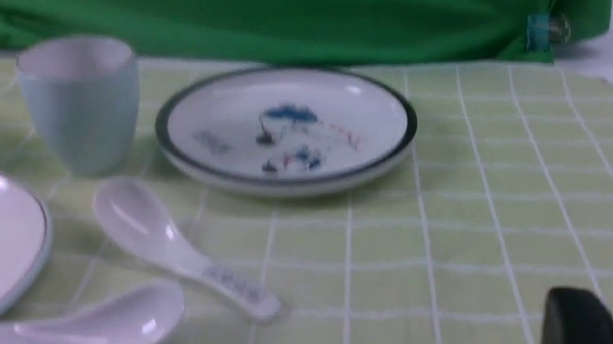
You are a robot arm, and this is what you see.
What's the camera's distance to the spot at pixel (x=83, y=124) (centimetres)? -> 48.2 cm.
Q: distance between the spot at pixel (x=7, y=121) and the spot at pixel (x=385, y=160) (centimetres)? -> 31.5 cm.
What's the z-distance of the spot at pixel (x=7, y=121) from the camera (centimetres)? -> 59.4 cm.
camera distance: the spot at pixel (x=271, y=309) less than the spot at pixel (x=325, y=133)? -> Yes.
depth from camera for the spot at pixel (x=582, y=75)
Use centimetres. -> 64.6 cm.
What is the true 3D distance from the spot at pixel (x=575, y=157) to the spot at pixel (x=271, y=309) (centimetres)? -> 27.8 cm.
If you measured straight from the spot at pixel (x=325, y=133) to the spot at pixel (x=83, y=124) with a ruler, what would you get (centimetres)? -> 17.3 cm.
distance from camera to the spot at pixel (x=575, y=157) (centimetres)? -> 51.7 cm.
